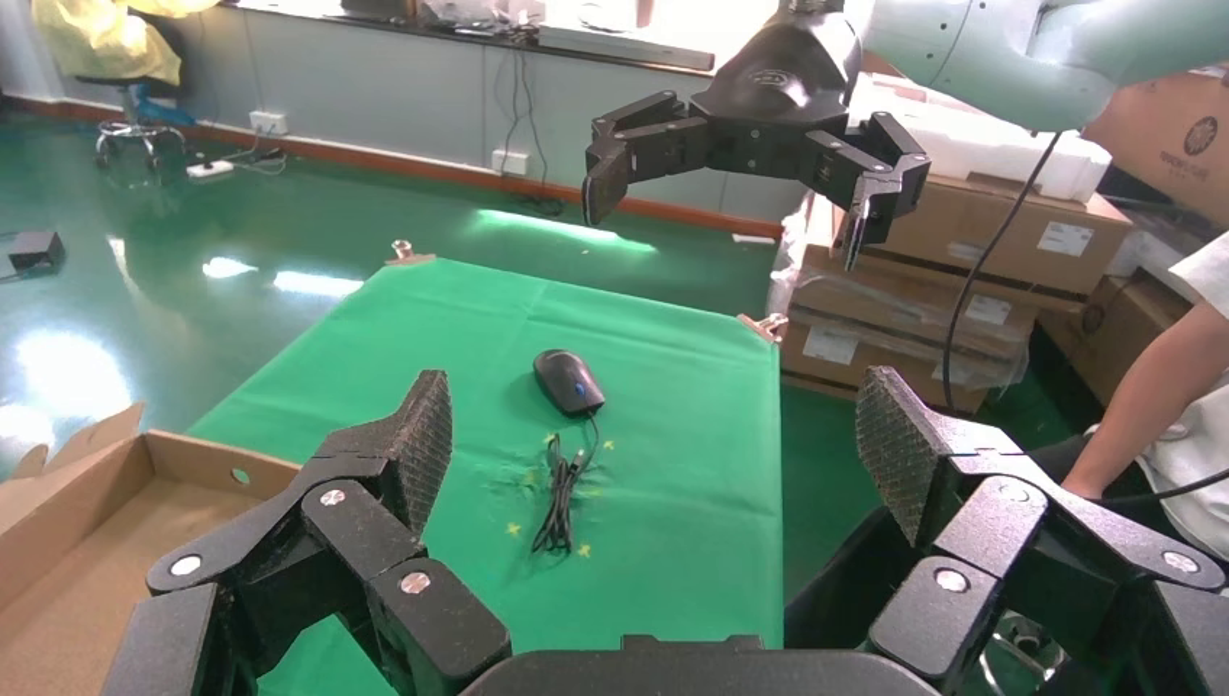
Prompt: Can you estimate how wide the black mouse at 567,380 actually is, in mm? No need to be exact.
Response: ~58 millimetres

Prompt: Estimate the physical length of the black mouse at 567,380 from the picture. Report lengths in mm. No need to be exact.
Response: ~96 millimetres

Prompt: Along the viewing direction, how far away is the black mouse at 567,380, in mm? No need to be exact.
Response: ~728 millimetres

